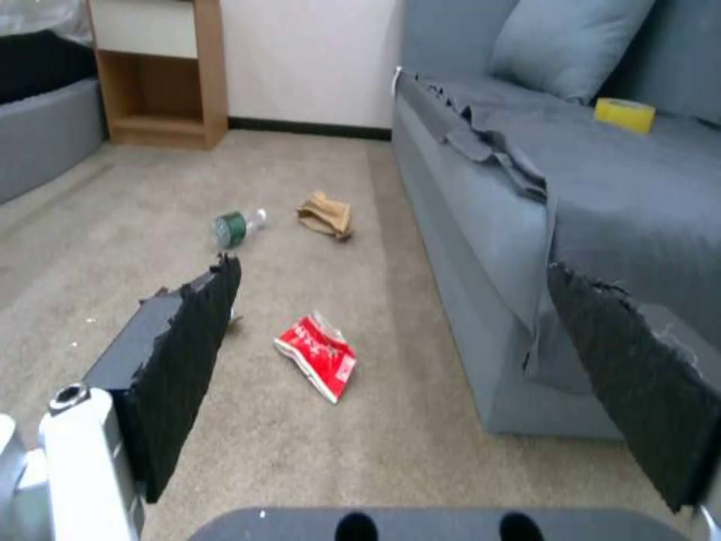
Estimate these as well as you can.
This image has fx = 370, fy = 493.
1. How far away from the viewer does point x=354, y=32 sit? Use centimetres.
About 172.3 centimeters from the camera.
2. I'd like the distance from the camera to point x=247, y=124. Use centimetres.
The depth is 183.7 centimeters.
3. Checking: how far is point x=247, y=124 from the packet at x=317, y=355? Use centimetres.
About 142.1 centimeters.
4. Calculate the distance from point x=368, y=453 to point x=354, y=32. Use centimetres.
My estimate is 156.8 centimeters.
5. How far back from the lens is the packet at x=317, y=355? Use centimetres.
68.6 centimeters from the camera.
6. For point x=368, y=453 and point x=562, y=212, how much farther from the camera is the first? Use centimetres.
Point x=368, y=453 is farther by 13.8 centimeters.
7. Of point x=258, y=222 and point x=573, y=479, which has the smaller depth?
The closer one is point x=573, y=479.
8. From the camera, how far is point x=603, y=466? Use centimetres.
I'd estimate 57.5 centimeters.
